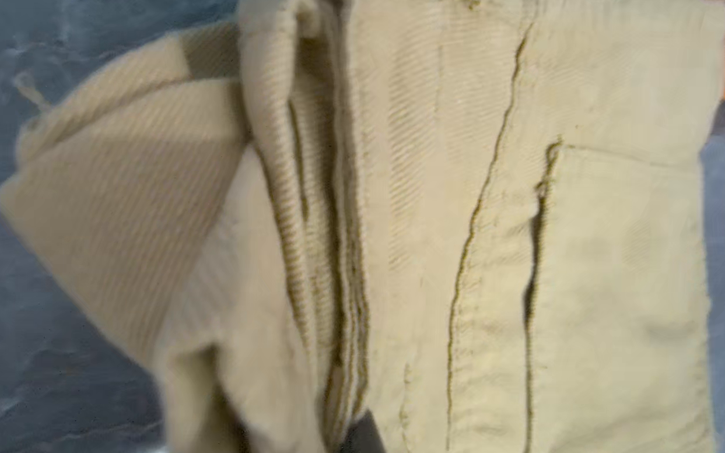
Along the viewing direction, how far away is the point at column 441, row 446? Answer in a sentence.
From where the picture was taken, the point at column 441, row 446 is about 5.4 in away.
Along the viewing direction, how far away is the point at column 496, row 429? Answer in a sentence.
From where the picture was taken, the point at column 496, row 429 is about 6.0 in away.
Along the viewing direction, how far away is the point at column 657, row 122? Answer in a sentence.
From where the picture was taken, the point at column 657, row 122 is about 7.1 in away.
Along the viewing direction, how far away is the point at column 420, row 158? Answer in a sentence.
From where the picture was taken, the point at column 420, row 158 is about 4.2 in away.
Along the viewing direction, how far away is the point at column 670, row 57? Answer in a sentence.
From where the picture was taken, the point at column 670, row 57 is about 6.8 in away.
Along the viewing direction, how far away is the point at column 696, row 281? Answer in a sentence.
From where the picture was taken, the point at column 696, row 281 is about 8.7 in away.
